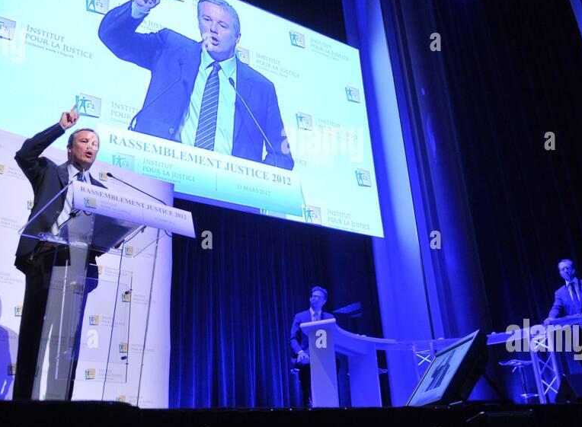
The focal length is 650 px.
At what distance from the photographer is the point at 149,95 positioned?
173 inches

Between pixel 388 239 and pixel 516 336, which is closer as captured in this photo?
pixel 516 336

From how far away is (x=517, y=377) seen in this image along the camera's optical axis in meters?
5.63

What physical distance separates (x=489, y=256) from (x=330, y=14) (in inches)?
120

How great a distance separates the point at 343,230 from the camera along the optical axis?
501 centimetres

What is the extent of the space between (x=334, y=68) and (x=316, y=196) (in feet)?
4.45

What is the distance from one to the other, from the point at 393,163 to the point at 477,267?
54.1 inches

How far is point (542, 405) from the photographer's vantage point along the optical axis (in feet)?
4.84

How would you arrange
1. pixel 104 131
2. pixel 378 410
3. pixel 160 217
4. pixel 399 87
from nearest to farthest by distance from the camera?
pixel 378 410 → pixel 160 217 → pixel 104 131 → pixel 399 87

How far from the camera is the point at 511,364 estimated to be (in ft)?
18.0

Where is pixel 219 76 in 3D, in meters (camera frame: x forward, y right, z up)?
(4.73, -0.52, 1.00)

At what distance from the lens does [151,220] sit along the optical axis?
229 cm

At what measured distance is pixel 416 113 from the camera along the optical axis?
5.88 metres

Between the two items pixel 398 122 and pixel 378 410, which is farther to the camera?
pixel 398 122

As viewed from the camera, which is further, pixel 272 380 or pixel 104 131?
pixel 272 380

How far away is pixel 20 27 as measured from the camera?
156 inches

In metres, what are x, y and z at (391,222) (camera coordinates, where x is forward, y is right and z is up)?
(6.11, 0.94, -0.08)

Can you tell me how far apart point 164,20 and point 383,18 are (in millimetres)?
2488

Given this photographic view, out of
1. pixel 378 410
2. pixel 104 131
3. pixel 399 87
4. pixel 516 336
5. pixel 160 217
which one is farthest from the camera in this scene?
pixel 399 87

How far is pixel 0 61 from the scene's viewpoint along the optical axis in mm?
3832

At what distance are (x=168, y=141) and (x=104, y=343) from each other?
1.49 meters

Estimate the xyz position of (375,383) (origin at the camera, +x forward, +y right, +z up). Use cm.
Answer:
(448, 57, -115)

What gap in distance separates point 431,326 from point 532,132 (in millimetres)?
2379
